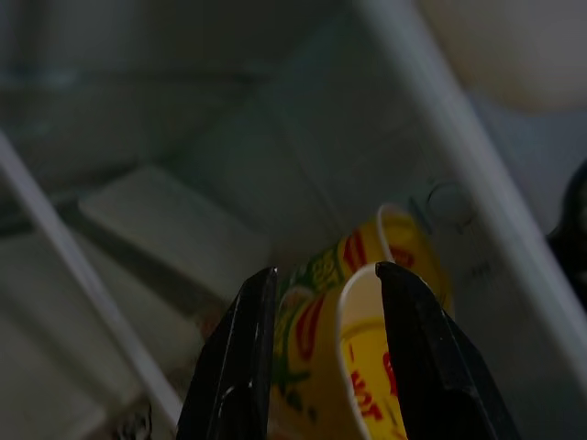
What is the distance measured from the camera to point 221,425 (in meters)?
0.06

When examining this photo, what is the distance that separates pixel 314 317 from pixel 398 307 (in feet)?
0.23

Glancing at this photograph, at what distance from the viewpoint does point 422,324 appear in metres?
0.08

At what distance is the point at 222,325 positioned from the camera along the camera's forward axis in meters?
0.08

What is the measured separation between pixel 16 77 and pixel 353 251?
0.22m

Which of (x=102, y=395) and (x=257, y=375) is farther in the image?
(x=102, y=395)

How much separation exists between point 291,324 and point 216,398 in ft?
0.33

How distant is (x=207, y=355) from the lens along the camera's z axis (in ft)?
0.24

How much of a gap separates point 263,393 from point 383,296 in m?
0.04

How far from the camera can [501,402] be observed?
0.07 m

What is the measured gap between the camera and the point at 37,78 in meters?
0.23

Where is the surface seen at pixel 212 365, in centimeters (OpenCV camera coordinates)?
(-1.6, 2.9, 7.2)

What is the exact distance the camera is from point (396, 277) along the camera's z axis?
94mm

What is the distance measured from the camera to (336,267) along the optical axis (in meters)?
0.19

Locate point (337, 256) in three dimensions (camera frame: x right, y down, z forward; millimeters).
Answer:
(24, 21, 198)

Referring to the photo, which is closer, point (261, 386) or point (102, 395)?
point (261, 386)

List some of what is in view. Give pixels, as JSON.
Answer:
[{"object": "yellow noodle cup", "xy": [367, 367]}]
